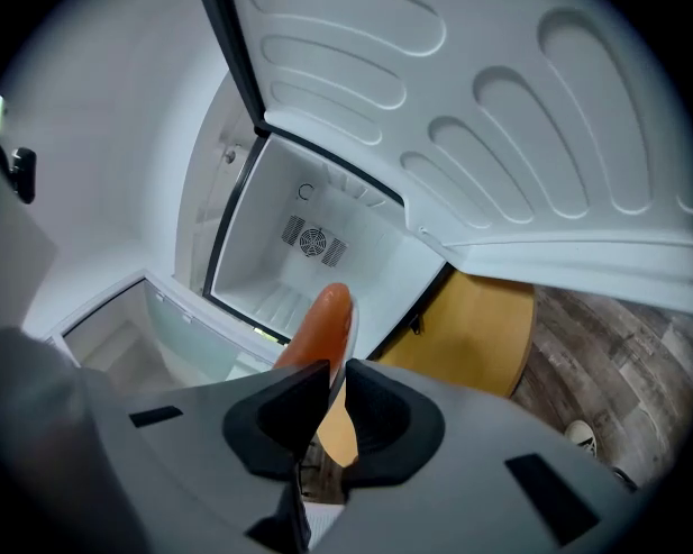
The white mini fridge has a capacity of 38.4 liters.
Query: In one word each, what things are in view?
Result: Gripper, fridge, door, vent, floor, shoe
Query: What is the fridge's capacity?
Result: 38.4 liters
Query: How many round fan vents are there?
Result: There is one round fan vent.
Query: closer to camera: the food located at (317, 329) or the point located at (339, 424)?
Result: The food.
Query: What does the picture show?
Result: A gripper holds an orange, rounded object in front of an open, empty white mini fridge with a fan vent at the back.
